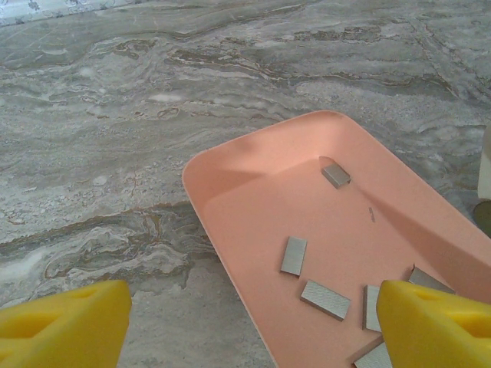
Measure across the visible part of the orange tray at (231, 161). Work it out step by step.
True size ≈ 13.3 cm
Edges: (232, 281), (429, 186)
Size in the image = sqrt((429 - 232)^2 + (281 - 186)^2) = 219 px
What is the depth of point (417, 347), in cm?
7.1
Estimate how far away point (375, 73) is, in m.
0.335
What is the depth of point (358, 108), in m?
0.297
